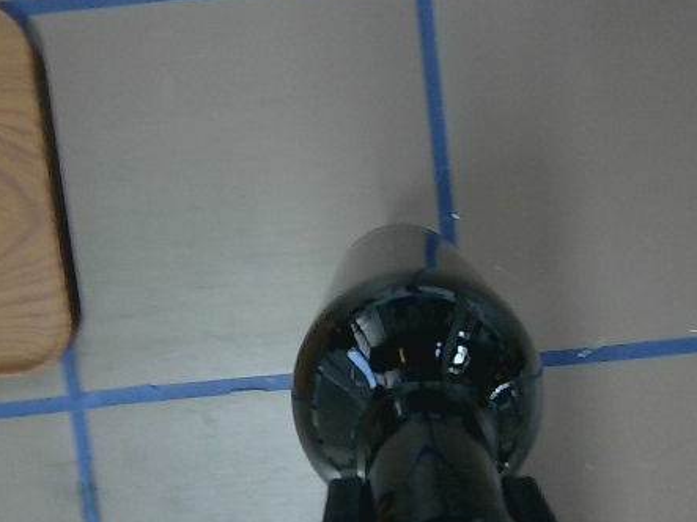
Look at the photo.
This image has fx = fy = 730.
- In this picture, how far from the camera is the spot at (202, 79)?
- 441 mm
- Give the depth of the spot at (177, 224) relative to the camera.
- 450 mm
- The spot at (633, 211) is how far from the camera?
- 434 mm
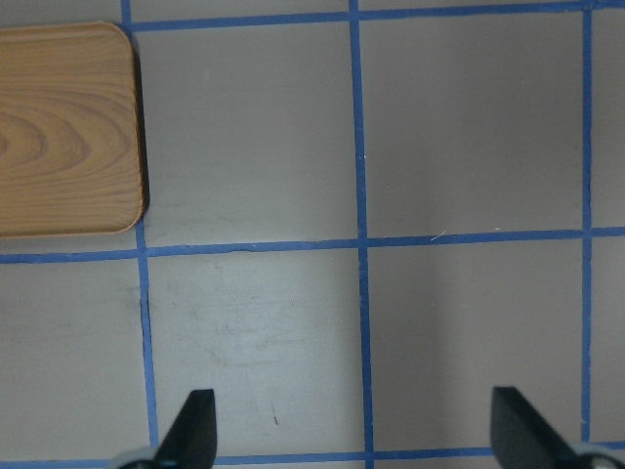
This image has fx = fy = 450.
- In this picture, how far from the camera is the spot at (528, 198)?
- 483 mm
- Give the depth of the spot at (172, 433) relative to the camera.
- 118 mm
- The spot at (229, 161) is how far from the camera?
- 486 mm
